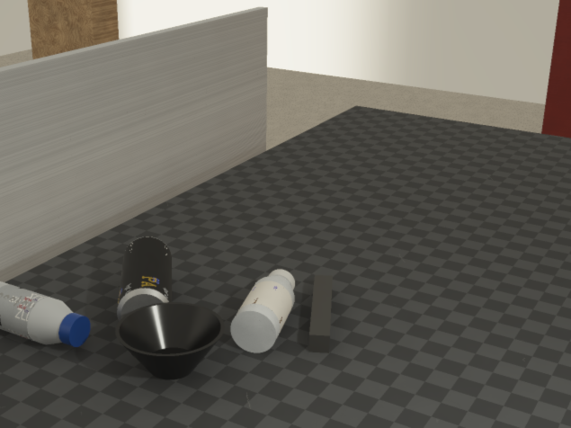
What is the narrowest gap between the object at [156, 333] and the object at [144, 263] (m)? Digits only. 0.007
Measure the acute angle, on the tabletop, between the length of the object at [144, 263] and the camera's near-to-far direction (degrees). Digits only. 8
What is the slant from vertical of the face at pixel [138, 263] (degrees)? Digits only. 76
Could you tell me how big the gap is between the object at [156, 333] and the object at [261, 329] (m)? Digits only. 0.018
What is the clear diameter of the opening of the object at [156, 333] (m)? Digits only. 0.092
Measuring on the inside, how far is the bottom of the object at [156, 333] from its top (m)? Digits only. 0.034
